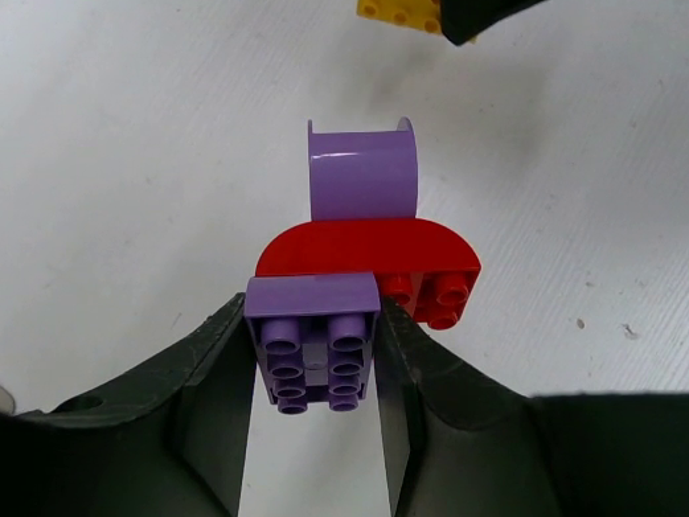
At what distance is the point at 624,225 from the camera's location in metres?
0.31

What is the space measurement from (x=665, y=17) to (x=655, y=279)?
0.17 meters

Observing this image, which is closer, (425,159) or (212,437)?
(212,437)

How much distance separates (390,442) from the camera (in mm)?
104

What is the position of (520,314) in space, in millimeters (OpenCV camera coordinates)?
(106, 33, 314)

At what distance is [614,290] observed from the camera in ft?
1.02

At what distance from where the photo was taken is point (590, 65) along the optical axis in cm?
33.0

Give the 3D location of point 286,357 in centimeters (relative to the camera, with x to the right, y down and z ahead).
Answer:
(-1.5, 2.6, 13.4)

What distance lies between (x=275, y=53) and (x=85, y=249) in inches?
7.44

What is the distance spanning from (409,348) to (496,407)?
0.03 meters

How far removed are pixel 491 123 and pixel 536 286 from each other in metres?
0.11

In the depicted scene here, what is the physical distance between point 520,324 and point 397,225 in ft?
0.63

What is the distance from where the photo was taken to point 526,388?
0.31 metres

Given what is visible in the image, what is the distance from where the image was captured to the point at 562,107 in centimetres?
32.8

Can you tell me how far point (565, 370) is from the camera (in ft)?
1.01

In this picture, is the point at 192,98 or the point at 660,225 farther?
the point at 192,98

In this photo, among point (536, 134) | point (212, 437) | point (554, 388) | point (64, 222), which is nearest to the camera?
point (212, 437)

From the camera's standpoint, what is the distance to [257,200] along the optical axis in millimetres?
342

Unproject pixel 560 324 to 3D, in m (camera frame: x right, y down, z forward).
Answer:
(0.128, 0.039, 0.311)

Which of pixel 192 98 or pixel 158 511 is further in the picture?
pixel 192 98

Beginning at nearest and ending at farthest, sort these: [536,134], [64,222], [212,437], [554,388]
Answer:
[212,437] < [554,388] < [536,134] < [64,222]

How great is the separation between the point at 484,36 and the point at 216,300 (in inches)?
9.78

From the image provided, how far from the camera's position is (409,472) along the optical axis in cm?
7.8
